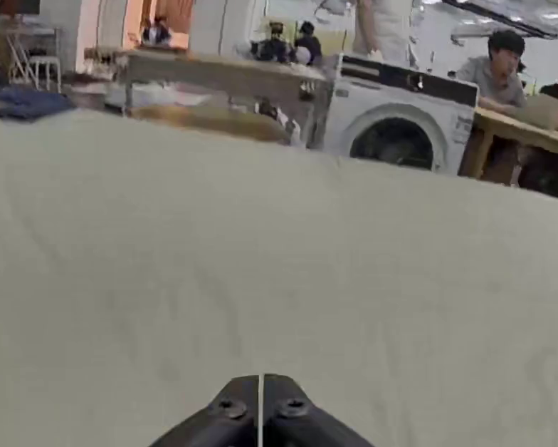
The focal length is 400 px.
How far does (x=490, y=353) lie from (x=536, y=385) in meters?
0.059

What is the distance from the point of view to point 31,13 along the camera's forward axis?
167.05 inches

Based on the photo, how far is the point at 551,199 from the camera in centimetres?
109.6

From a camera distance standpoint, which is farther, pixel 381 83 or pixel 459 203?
pixel 381 83

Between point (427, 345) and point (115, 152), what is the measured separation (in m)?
0.625

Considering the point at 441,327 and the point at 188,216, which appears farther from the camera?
the point at 188,216

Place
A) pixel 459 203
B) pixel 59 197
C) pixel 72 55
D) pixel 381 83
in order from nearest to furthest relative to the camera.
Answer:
pixel 59 197
pixel 459 203
pixel 381 83
pixel 72 55

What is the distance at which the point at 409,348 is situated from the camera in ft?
1.178

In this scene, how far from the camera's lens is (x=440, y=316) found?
41.7cm

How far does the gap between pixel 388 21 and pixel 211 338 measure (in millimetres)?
2230

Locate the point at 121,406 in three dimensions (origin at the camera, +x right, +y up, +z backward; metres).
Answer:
(-0.103, -0.123, -0.240)

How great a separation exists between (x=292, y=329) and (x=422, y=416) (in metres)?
0.135

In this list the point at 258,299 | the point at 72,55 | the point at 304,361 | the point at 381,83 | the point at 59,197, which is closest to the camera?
the point at 304,361

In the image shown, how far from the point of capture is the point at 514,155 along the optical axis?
2.177 meters

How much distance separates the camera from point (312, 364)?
31.9 cm

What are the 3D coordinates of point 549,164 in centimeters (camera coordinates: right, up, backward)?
(173.5, 35.0, -221.4)

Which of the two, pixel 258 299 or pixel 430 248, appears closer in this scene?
pixel 258 299

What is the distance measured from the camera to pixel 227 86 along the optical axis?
1.572 metres

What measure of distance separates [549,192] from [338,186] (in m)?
2.163

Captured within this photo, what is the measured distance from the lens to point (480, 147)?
1.585 meters

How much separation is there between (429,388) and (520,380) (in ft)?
0.359

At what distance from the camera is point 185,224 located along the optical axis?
503mm

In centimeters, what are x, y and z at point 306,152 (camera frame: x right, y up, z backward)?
(7.1, 17.9, -102.0)
